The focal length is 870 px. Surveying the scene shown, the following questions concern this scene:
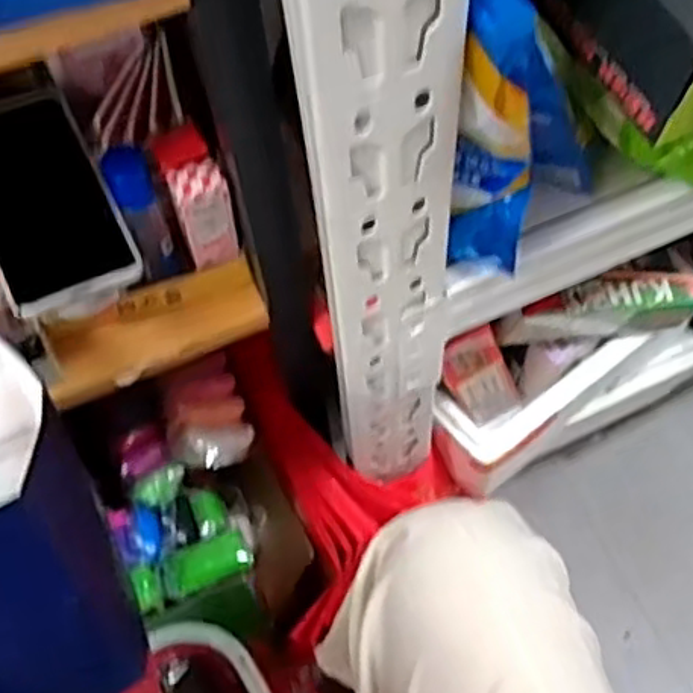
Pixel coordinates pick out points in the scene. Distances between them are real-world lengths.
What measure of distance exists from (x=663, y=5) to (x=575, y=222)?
0.704ft

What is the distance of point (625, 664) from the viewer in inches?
36.94

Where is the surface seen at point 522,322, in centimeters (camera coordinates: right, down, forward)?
(15.5, -1.9, 74.5)

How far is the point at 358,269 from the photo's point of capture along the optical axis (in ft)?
1.631

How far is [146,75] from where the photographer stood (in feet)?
1.929

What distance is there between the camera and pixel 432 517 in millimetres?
570

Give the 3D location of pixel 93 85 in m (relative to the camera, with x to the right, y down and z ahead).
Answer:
(-0.166, -0.171, 0.621)

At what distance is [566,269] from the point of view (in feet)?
2.045

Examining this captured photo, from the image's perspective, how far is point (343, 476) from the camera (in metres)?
0.748

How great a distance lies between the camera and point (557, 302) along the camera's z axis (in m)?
0.750

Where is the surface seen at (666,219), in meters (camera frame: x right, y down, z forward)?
(0.241, -0.094, 0.640)

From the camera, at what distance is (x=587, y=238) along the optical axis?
2.009ft

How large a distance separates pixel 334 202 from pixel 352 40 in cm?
9.3

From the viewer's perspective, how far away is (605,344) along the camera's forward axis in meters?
0.841

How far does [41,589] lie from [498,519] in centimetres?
28.5

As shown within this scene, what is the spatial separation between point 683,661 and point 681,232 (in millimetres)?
540

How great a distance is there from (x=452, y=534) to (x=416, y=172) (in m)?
0.236
